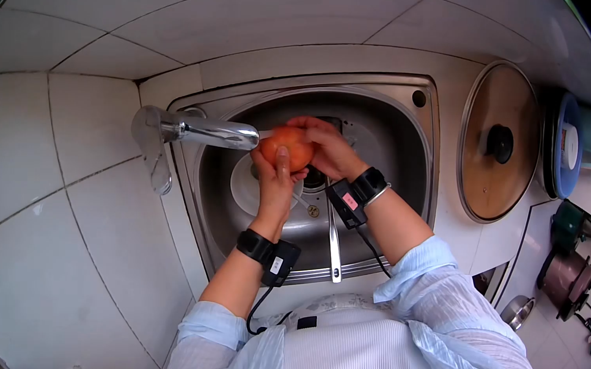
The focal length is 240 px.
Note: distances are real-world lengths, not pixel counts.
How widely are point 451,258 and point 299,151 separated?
278 mm

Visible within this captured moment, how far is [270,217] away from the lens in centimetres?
35.0

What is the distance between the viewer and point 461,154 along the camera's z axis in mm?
337

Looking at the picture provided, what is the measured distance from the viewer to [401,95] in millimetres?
381

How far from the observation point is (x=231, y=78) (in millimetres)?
354

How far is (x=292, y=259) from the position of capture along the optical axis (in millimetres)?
324

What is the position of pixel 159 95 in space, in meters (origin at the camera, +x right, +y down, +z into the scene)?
(-0.227, -0.161, 0.348)

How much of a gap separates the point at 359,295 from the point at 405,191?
26.8 centimetres

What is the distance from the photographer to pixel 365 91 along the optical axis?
38.0 centimetres

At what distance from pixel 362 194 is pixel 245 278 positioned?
0.687 ft

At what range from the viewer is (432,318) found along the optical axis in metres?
0.219

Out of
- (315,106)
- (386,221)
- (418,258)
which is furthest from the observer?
(315,106)

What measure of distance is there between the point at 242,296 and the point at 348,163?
0.810 ft

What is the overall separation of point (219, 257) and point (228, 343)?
204 mm

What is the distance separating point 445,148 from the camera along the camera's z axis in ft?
1.339

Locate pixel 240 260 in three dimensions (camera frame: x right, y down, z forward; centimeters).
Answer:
(-7.9, 11.1, 33.2)

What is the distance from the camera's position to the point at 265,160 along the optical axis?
38.2 cm

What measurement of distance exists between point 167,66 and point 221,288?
14.66 inches

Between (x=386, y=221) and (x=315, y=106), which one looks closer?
(x=386, y=221)

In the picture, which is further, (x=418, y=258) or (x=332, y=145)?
(x=332, y=145)

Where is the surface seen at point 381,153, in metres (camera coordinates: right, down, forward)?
(0.199, -0.075, 0.529)

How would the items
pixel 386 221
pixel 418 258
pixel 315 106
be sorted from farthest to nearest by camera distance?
pixel 315 106 → pixel 386 221 → pixel 418 258
